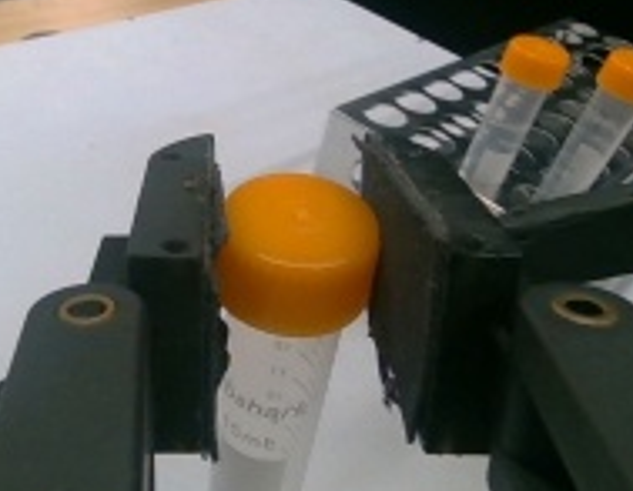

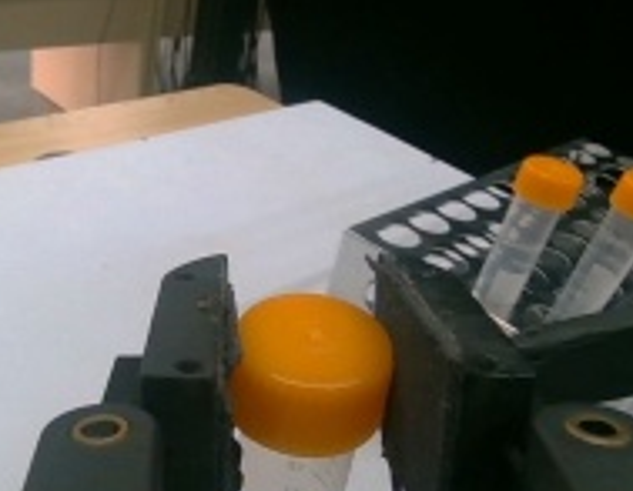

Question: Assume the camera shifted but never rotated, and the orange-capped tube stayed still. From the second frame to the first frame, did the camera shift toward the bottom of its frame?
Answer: Yes.

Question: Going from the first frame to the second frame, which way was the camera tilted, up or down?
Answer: Up.

